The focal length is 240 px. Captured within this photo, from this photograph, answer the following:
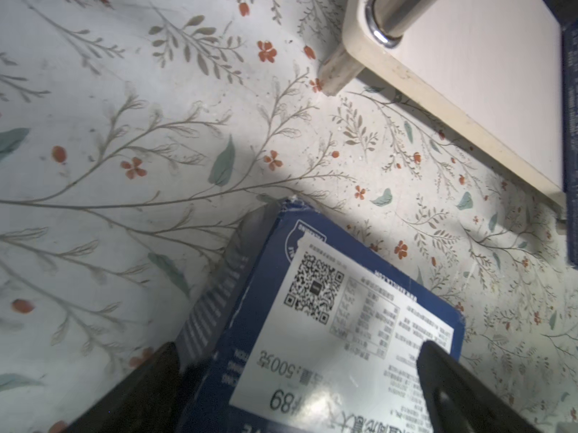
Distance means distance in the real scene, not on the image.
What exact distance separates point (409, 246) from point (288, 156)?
0.145m

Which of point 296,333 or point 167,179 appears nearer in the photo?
point 296,333

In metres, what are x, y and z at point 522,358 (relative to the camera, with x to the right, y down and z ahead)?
(0.303, 0.171, 0.301)

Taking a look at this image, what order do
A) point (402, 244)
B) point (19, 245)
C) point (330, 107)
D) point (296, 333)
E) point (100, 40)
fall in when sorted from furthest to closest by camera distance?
point (402, 244)
point (330, 107)
point (100, 40)
point (19, 245)
point (296, 333)

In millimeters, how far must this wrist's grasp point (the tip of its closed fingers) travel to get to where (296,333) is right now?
8

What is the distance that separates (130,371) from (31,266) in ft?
0.229

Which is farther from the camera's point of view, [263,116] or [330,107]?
[330,107]

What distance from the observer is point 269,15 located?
19.1cm

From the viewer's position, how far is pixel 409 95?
173 mm

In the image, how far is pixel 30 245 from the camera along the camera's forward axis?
0.125m

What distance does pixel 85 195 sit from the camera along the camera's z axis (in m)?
0.135

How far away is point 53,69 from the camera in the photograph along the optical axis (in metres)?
0.134

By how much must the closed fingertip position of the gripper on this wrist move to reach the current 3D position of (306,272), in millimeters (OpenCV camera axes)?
(4, -29, 6)

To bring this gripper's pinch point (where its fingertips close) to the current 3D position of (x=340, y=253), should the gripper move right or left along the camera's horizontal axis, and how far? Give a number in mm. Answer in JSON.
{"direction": "right", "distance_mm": 20}

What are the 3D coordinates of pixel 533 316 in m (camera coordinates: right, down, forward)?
(0.340, 0.130, 0.322)

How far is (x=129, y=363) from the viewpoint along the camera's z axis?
0.448ft

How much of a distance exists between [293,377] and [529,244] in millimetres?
420

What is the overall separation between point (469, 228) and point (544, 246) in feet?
0.642

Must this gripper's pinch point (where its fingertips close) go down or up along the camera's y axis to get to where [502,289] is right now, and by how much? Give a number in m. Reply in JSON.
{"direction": "down", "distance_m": 0.035}

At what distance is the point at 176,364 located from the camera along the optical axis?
0.305 feet

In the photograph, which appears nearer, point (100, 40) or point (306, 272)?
point (306, 272)

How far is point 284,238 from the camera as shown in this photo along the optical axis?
0.323ft

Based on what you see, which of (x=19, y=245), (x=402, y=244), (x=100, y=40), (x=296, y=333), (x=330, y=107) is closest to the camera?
(x=296, y=333)

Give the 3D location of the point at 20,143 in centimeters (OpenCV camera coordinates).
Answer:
(-13.3, -3.4, 12.7)

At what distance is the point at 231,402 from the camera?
8.5 centimetres

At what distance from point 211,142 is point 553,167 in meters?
0.333

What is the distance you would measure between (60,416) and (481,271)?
375 mm
